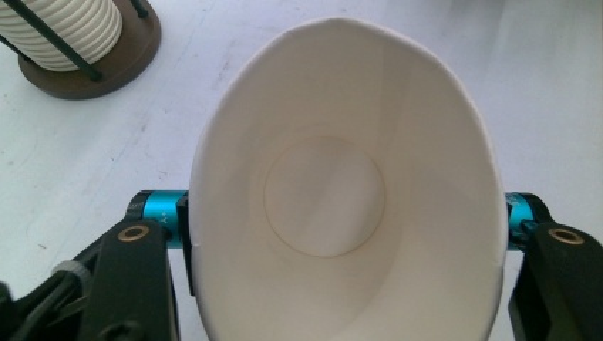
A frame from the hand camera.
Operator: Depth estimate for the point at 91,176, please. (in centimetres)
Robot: 20.3
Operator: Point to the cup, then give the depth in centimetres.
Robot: 342,206, 11.7 centimeters
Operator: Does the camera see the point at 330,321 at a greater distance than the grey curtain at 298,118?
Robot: not in this picture
